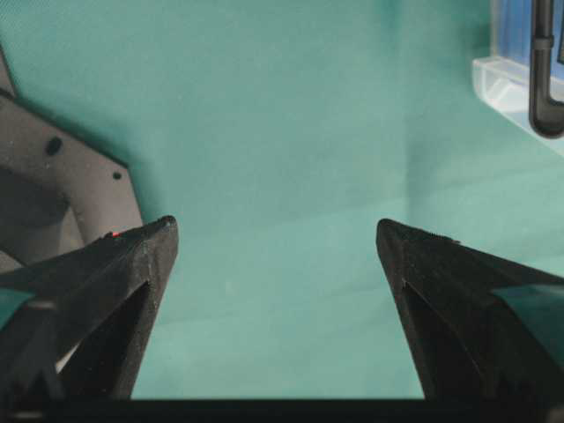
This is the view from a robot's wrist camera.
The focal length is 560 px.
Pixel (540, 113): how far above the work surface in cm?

10

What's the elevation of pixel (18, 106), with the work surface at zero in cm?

2

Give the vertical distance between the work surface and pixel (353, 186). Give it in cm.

0

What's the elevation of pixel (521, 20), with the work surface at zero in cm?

3

